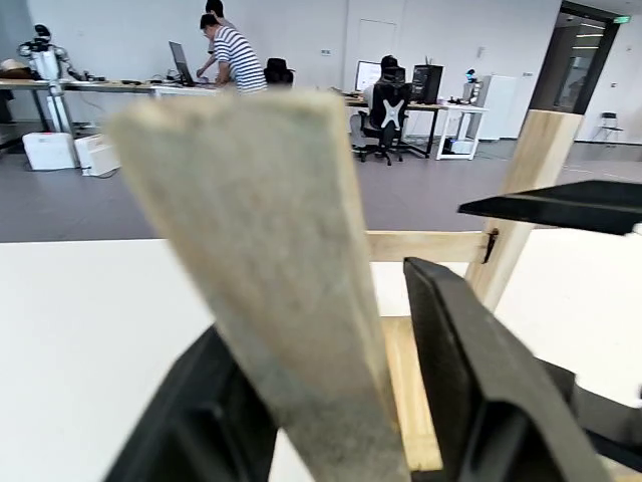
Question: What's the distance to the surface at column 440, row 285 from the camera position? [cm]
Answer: 7.0 centimetres

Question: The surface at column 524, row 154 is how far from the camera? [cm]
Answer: 22.0 centimetres

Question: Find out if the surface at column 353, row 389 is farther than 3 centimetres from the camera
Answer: yes

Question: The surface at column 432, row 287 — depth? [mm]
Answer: 70 millimetres

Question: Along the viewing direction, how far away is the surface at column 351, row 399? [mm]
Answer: 62 millimetres

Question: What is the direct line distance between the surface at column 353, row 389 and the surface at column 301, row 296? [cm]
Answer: 2.2 centimetres

